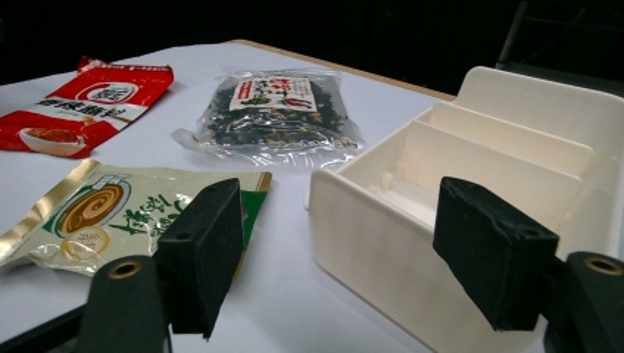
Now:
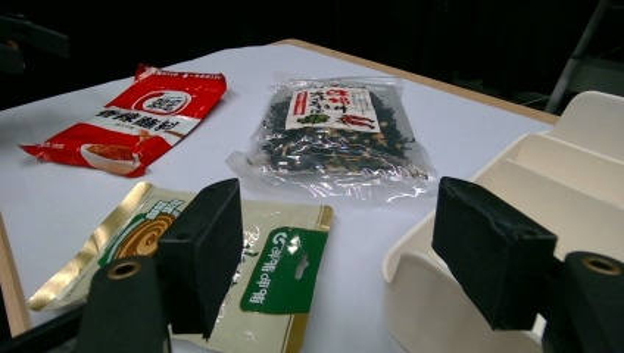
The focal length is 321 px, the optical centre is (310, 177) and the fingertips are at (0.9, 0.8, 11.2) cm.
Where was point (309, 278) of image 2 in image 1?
[247, 227]
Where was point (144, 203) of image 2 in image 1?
[90, 177]
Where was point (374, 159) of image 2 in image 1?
[310, 133]
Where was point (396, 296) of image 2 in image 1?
[315, 220]
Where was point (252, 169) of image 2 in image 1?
[198, 145]
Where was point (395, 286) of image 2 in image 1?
[312, 208]
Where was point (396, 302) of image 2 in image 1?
[317, 228]
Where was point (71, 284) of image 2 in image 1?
[14, 247]
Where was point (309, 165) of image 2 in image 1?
[251, 139]
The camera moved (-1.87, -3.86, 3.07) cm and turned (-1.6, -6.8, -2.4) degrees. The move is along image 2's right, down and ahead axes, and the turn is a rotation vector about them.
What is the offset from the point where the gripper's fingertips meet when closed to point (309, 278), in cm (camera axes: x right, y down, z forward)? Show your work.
Same point in image 1: (247, 227)
Lens distortion: small
Corrected for the turn = (247, 227) rotated by (1.6, 6.8, 2.4) degrees = (284, 215)
Parallax in y = 215 − 278 = -63 px
Pixels from centre = 215 − 177 = 38 px
Depth = (focal length × move down − pixels from centre × move ahead) / parallax = (321 × (-3.86) − 38 × 3.07) / (-63) = (-1239.06 − 116.66) / (-63) = -1355.72 / (-63) = 21.5 cm
Right of the camera = (x − centre x) × depth / focal length = (309 − 310) × 21.5 / 321 = -0.1 cm
Down from the camera = (y − centre y) × depth / focal length = (278 − 177) × 21.5 / 321 = 6.8 cm
Offset = (right, down, depth) − fingertips = (-0.1, 6.8, 21.5) − (0.9, 0.8, 11.2) = (-1.0, 6.0, 10.3) cm
Is that point where the fingertips would close? no
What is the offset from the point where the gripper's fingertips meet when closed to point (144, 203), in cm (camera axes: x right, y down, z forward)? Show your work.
Same point in image 1: (90, 177)
Lens distortion: small
Corrected for the turn = (90, 177) rotated by (1.6, 6.8, 2.4) degrees = (142, 161)
Parallax in y = 161 − 203 = -42 px
Pixels from centre = 161 − 177 = -16 px
Depth = (focal length × move down − pixels from centre × move ahead) / parallax = (321 × (-3.86) − (-16) × 3.07) / (-42) = (-1239.06 − (-49.12)) / (-42) = -1189.94 / (-42) = 28.3 cm
Right of the camera ≈ -14.8 cm
Down from the camera ≈ 2.3 cm
Offset = (right, down, depth) − fingertips = (-14.8, 2.3, 28.3) − (0.9, 0.8, 11.2) = (-15.7, 1.5, 17.1) cm
Is that point where the fingertips would close? no
